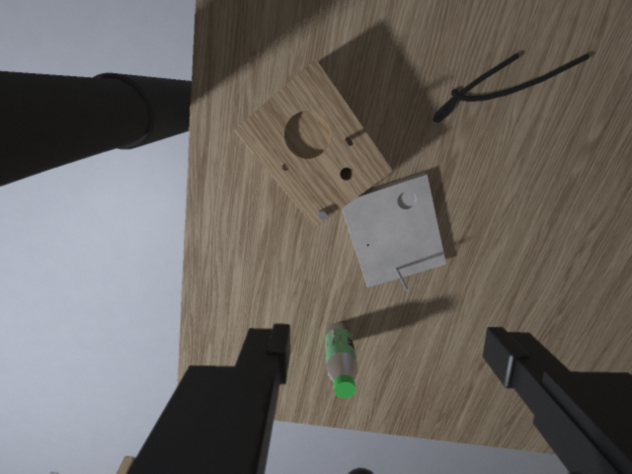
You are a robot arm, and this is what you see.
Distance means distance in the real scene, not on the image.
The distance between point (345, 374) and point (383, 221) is 222 mm.
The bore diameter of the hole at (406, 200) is 26 mm.
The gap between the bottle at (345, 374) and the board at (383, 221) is 83 mm.
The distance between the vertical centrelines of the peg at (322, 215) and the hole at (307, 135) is 96 mm.
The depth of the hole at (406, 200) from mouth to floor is 6 mm.
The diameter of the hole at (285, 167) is 9 mm.
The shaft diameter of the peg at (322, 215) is 11 mm.
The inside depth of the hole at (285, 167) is 4 mm.
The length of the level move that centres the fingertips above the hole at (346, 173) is 19 mm.
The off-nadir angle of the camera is 23 deg.
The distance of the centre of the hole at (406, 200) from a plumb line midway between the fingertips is 121 mm.
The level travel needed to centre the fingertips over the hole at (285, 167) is 57 mm.
